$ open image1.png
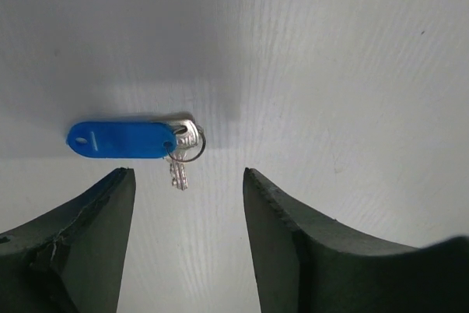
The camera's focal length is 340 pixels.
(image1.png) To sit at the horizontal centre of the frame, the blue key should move right.
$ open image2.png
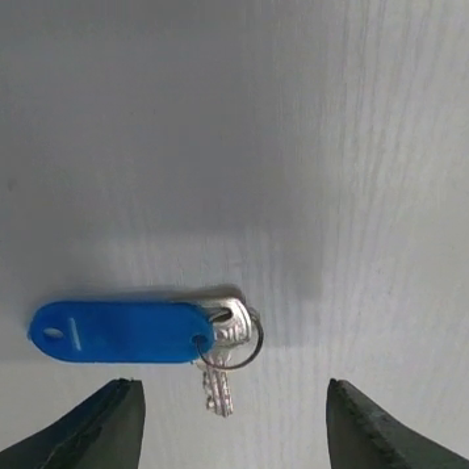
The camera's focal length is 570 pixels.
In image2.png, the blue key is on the left.
